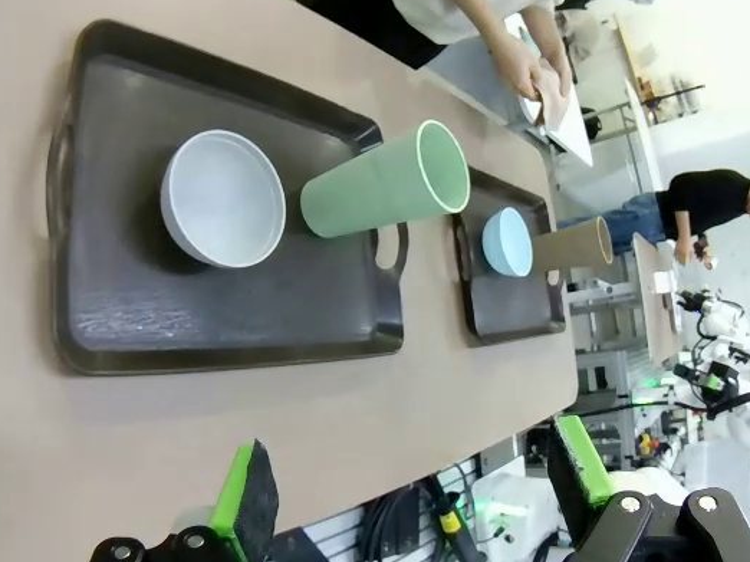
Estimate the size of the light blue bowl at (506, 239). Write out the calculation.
Actual size ~ 11.2 cm
Opposite edges: (499, 212), (515, 276)
Size in the image = sqrt((515 - 499)**2 + (276 - 212)**2) = 66 px
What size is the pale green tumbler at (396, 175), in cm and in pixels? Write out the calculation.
Actual size ~ 18.3 cm
Opposite edges: (301, 194), (465, 162)
Size in the image = sqrt((465 - 301)**2 + (194 - 162)**2) = 167 px
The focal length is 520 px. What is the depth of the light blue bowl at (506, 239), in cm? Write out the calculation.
Distance from the camera = focal length * actual size / size in the image = 520 * 11.2 / 66 = 88.2 cm
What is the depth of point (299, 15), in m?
0.666
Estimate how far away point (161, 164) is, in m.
0.448
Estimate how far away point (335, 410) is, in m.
0.592
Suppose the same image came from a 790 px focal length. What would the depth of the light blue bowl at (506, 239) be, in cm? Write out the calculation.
Distance from the camera = focal length * actual size / size in the image = 790 * 11.2 / 66 = 134.1 cm
